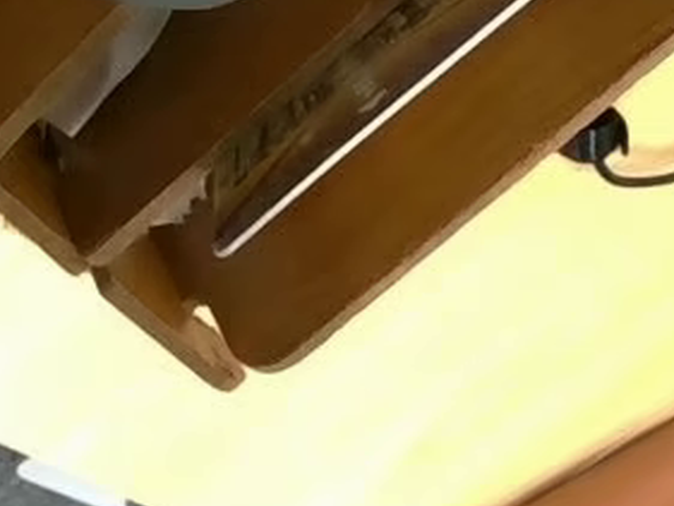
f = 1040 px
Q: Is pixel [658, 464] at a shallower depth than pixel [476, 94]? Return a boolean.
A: False
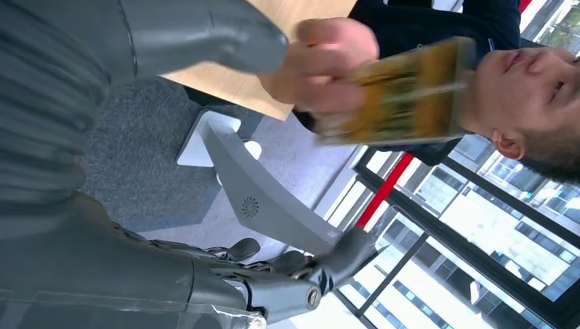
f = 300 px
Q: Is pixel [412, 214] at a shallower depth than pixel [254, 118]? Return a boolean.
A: False
